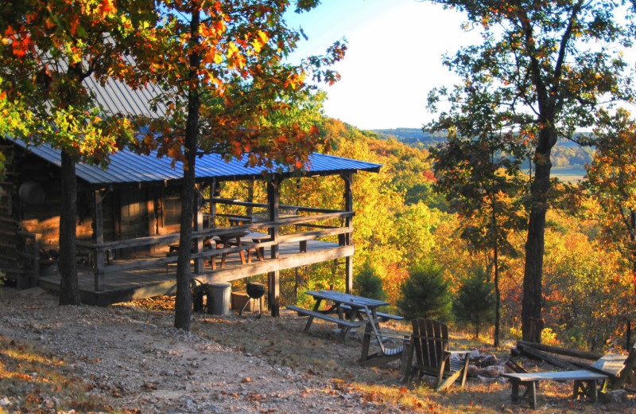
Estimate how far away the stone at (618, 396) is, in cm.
912.5
